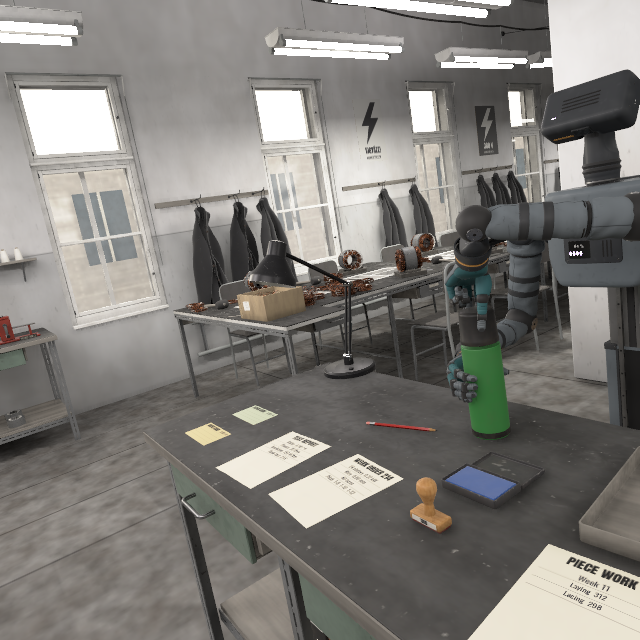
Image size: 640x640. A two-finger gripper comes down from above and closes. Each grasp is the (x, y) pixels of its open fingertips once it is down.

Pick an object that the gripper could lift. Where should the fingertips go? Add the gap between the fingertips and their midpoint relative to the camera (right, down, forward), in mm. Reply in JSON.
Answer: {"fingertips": [[415, 504], [437, 489]], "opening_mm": 51, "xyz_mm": [165, 273, 784]}

